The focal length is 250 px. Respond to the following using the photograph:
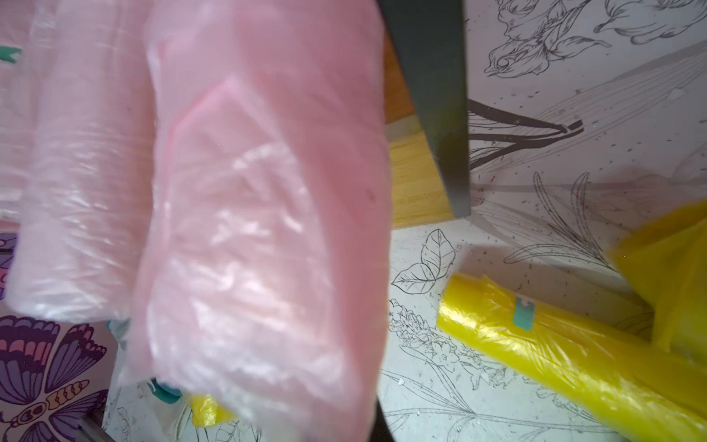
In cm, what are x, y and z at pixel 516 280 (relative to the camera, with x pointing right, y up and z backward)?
(13.5, -4.7, -19.8)

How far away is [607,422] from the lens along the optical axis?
0.140m

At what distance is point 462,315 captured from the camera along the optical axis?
17.1cm

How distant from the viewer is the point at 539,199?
0.199 metres

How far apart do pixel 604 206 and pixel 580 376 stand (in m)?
0.115

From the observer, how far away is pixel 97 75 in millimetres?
85

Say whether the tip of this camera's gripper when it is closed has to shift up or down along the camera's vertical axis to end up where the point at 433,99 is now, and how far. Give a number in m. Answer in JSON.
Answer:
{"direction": "up", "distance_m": 0.076}

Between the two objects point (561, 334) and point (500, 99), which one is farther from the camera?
point (500, 99)

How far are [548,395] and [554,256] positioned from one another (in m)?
0.094

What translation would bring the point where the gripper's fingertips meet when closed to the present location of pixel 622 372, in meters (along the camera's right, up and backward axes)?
(0.146, -0.027, -0.037)

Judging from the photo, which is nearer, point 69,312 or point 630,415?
point 69,312

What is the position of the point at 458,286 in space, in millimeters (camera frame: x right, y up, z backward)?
(79, -46, -177)

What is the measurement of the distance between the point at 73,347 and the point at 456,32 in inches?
28.06

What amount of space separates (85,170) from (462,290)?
201mm

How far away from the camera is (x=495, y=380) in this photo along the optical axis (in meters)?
0.194

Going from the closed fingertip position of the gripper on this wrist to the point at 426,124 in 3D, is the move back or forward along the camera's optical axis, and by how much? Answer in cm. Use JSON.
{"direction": "back", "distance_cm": 2.8}

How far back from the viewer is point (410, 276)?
9.26 inches

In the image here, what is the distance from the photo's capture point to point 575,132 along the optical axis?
0.195 m

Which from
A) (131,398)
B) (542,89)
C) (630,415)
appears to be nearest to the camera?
(630,415)

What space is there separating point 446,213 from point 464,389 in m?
0.135

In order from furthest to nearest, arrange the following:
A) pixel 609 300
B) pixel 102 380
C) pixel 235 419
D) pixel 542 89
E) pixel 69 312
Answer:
pixel 102 380, pixel 235 419, pixel 542 89, pixel 609 300, pixel 69 312

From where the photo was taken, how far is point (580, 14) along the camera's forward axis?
0.206 metres

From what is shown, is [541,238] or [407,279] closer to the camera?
[541,238]

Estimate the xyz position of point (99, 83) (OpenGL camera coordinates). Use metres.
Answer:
(-0.085, 0.042, -0.085)

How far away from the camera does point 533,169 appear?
20.4 cm

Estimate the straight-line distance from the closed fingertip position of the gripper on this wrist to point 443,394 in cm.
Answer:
16.4

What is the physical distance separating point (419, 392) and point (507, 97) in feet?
0.838
